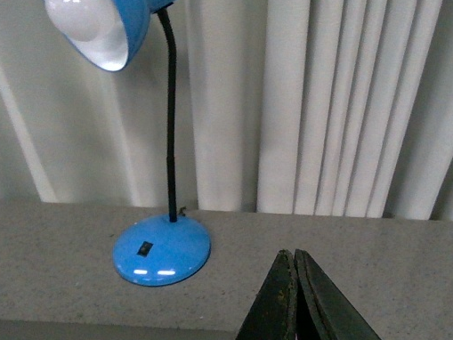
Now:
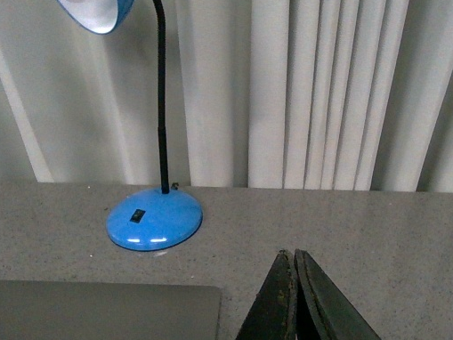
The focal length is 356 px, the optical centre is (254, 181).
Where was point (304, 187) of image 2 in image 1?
[315, 213]
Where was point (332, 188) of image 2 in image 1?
[343, 214]
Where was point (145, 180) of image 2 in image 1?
[152, 202]
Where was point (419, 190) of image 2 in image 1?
[433, 219]
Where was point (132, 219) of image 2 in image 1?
[139, 252]
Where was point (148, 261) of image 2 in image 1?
[155, 298]
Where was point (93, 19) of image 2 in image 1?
[102, 53]
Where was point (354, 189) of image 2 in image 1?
[366, 216]
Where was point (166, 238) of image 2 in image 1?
[174, 272]
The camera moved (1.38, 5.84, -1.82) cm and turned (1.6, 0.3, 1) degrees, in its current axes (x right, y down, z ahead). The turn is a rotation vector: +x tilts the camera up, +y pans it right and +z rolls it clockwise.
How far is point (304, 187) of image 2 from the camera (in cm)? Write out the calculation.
In image 1: (315, 213)
Lens distortion: small
With the camera's turn undone = (315, 213) rotated by (-1.6, -0.3, -1) degrees = (314, 222)
Shift in y = 222 - 187 = 35 px
Pixels from centre = 222 - 181 = 41 px
Depth = (focal length · move down - pixels from centre · move ahead) / shift = (356 · 5.84 - 41 · (-1.82)) / 35 = (2079.04 - (-74.62)) / 35 = 2153.66 / 35 = 61.5 cm
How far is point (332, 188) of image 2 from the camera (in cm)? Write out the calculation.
In image 1: (343, 214)
Lens distortion: small
With the camera's turn undone = (343, 214) rotated by (-1.6, -0.3, -1) degrees = (342, 222)
Shift in y = 222 - 188 = 34 px
Pixels from centre = 222 - 181 = 41 px
Depth = (focal length · move down - pixels from centre · move ahead) / shift = (356 · 5.84 - 41 · (-1.82)) / 34 = (2079.04 - (-74.62)) / 34 = 2153.66 / 34 = 63.3 cm
